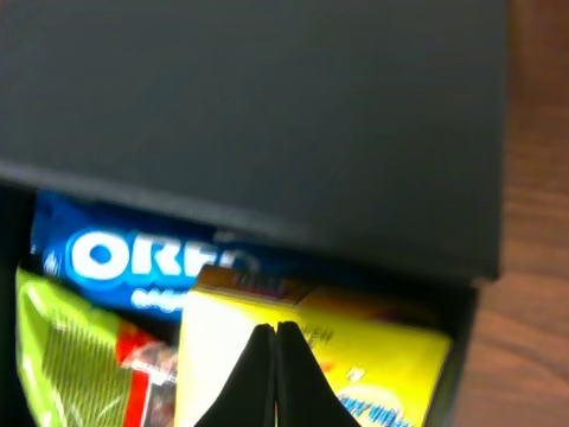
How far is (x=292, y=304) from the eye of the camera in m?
0.117

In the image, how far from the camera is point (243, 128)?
0.122 m

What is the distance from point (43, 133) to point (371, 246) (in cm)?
11.2

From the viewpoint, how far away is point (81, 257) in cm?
16.7

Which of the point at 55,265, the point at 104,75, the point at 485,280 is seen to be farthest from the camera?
the point at 55,265

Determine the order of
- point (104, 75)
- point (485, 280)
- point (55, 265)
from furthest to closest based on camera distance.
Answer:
point (55, 265), point (104, 75), point (485, 280)

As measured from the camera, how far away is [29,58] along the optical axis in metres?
0.141

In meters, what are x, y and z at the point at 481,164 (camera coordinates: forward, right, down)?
(0.114, 0.058, -0.014)

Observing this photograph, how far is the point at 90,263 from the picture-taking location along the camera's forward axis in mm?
166

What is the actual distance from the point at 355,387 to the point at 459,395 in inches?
3.93

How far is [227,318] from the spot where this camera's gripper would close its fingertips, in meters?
0.022

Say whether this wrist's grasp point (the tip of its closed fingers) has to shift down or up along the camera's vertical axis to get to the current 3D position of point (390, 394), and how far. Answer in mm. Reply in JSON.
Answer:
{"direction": "down", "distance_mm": 18}

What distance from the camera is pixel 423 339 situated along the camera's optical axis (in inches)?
4.39

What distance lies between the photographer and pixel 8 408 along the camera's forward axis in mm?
198

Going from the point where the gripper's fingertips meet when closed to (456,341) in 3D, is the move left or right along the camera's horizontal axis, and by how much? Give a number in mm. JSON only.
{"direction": "right", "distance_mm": 52}

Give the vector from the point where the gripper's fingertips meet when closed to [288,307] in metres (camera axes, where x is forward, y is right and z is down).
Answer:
(0.020, 0.005, -0.006)

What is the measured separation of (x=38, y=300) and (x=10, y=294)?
1.20 inches

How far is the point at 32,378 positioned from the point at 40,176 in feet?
0.354

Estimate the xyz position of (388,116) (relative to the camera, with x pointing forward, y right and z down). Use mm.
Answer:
(122, 33, -30)

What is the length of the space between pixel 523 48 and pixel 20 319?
259 millimetres

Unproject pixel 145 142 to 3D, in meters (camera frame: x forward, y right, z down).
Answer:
(0.121, -0.044, -0.023)

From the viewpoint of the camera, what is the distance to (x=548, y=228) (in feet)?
0.578

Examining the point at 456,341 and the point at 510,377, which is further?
the point at 510,377

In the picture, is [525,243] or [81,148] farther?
[525,243]

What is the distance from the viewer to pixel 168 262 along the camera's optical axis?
0.158 metres

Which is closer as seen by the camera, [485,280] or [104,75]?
[485,280]

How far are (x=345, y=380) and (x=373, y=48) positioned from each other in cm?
10.9
